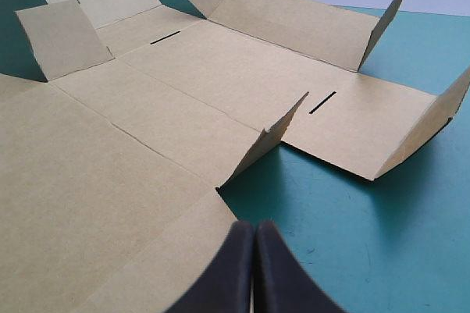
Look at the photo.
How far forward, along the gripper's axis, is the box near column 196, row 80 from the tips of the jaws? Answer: Roughly 39.4 cm
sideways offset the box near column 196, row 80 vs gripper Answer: 7.0 cm to the left
